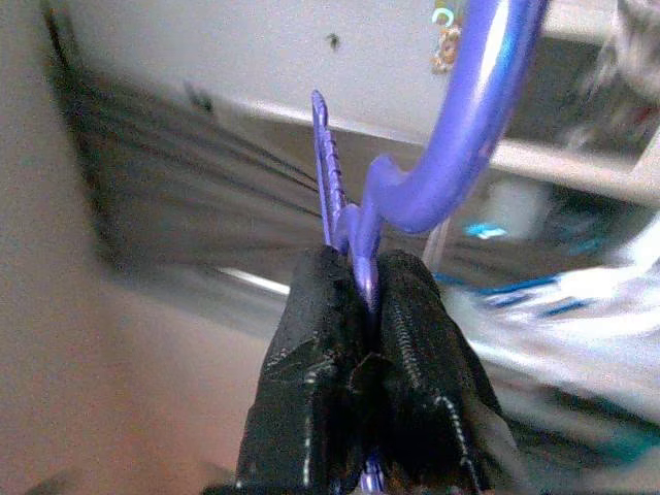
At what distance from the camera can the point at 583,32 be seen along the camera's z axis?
0.803 m

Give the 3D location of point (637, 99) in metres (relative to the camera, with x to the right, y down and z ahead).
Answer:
(0.635, -0.298, 0.841)

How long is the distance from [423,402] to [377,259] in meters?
0.032

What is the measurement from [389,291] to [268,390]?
0.087 ft

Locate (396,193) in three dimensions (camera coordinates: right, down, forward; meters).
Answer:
(0.010, -0.008, 0.061)

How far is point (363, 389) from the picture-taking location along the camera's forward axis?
0.201ft

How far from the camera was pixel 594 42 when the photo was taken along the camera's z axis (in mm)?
807

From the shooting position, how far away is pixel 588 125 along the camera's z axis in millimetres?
880

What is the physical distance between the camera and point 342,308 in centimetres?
7.0

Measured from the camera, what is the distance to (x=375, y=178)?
0.066m

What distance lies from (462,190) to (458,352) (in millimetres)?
26

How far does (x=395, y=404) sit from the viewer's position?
6.1cm

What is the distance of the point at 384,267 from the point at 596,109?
3.295 ft

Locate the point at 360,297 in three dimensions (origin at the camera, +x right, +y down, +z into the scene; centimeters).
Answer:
(0.6, 1.0, 7.5)

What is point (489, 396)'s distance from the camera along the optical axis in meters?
0.064

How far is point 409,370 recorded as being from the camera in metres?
0.060
